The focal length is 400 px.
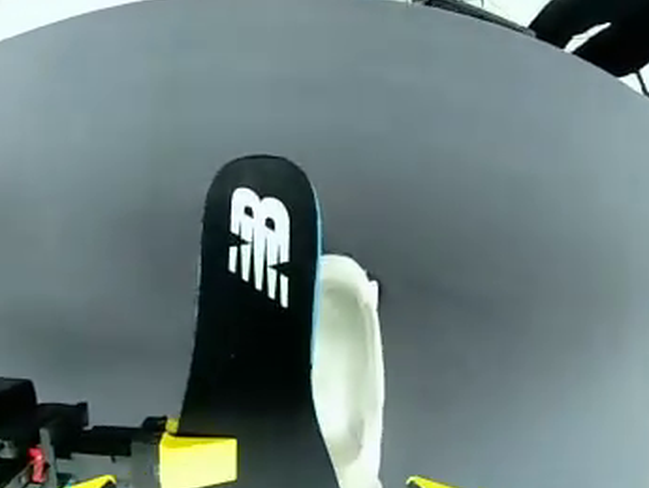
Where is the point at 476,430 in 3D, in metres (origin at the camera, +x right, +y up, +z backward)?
(0.177, -0.195, -0.386)

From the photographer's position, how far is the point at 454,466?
37.9 centimetres

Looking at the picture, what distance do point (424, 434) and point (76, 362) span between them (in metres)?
0.402

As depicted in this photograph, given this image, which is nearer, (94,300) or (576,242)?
(94,300)

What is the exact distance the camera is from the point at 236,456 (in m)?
0.166

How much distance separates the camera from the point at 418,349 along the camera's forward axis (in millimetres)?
395

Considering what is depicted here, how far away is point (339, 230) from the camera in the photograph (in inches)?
16.07

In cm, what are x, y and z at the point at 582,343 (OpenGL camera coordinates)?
(32.3, -9.9, -40.7)

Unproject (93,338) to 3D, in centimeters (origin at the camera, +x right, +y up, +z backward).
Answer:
(-25.6, -9.6, -38.0)

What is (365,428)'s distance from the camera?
0.921ft

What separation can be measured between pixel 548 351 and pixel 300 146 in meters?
0.361

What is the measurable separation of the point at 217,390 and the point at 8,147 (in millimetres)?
492

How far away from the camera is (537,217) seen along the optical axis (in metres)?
0.425

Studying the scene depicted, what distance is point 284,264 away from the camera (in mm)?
187

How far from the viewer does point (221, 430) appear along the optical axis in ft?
0.547

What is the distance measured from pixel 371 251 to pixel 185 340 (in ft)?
0.699

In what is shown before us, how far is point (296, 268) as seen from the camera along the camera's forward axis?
0.615 feet

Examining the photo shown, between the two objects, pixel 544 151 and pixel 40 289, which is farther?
pixel 544 151

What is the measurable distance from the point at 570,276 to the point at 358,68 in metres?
0.343

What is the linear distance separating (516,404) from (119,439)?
41.1 cm
